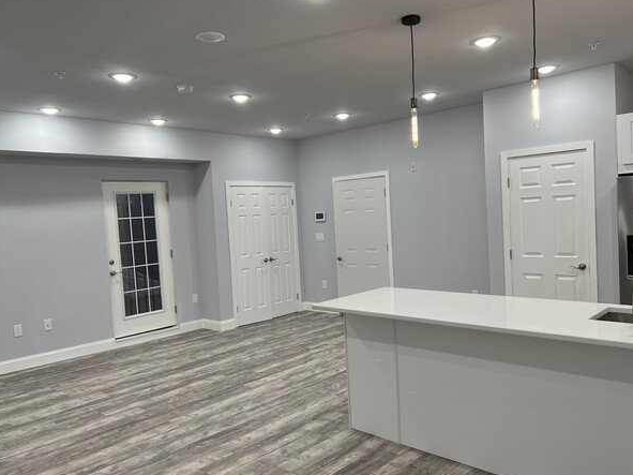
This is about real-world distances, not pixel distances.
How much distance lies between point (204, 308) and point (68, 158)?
2.59 metres

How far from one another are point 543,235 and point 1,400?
517 centimetres

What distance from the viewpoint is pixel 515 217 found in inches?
191

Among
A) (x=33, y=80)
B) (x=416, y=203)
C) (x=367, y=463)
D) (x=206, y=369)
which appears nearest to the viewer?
(x=367, y=463)

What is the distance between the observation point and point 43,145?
5171mm

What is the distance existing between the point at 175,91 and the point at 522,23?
9.61 feet

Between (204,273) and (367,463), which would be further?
(204,273)

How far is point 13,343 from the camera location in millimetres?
5270

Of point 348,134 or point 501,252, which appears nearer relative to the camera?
point 501,252

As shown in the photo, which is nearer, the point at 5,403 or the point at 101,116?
the point at 5,403

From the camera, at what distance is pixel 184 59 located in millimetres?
3638

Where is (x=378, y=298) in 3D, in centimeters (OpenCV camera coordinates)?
(42, 42, 336)

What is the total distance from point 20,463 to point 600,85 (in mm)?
5297

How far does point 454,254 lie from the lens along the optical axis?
6.00 metres

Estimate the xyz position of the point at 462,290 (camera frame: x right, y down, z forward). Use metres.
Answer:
(1.77, 0.64, 5.95)

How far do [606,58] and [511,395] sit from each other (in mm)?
3108

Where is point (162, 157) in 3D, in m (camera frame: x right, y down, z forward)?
(-1.90, -0.99, 6.15)

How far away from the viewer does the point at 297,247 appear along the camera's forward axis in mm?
7754

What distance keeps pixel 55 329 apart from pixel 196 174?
2632mm

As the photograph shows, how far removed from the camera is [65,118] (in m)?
5.34

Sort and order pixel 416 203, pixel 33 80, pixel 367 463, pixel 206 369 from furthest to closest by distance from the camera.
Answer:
pixel 416 203 → pixel 206 369 → pixel 33 80 → pixel 367 463

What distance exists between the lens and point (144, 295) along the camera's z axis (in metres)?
6.45

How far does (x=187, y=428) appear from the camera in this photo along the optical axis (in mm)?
3552
